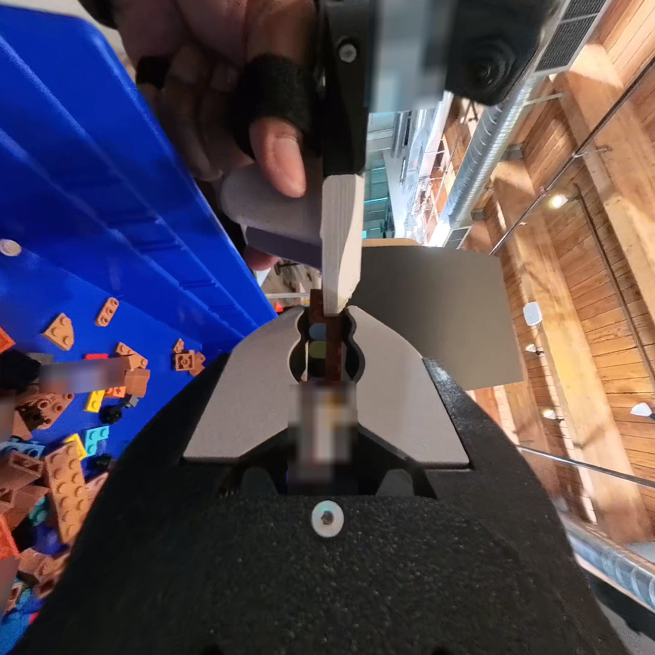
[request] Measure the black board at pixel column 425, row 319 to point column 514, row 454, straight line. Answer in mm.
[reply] 482 mm
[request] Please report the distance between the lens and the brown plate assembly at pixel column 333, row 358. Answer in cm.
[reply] 12.2 cm
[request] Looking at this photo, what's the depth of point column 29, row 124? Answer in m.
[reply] 0.097 m
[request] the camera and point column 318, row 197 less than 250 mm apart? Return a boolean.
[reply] True
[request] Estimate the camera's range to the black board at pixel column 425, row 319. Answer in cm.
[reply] 52.5 cm
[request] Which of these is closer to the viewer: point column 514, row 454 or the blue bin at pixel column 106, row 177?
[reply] Point column 514, row 454
